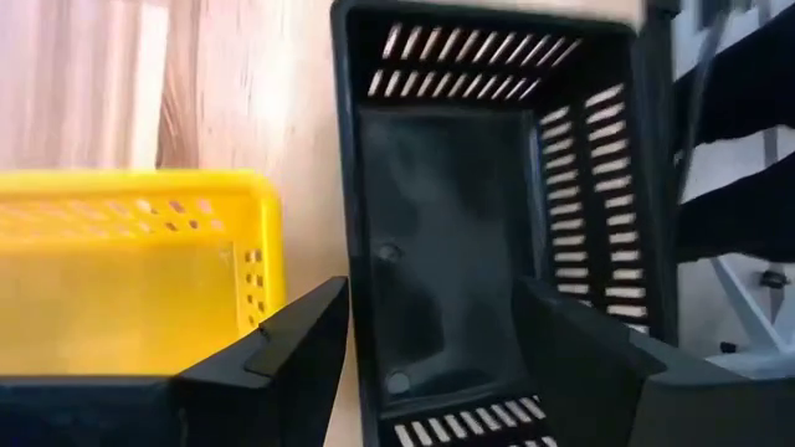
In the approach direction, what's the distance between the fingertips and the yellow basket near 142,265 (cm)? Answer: ~3.0 centimetres.
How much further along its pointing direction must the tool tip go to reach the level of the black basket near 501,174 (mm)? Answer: ~88 millimetres.
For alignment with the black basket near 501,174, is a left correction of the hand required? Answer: No.
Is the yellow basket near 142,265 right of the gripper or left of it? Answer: Left.
